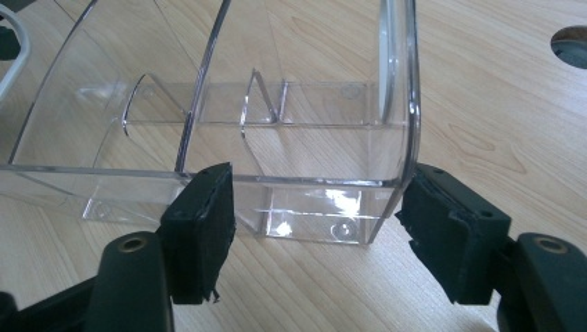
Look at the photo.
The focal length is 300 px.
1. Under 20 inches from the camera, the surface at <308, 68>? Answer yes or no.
Yes
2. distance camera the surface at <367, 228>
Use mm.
Approx. 212 millimeters
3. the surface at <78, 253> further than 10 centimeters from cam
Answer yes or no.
Yes
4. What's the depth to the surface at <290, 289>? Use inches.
Approx. 8.0 inches
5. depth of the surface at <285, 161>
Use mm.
Approx. 247 millimeters
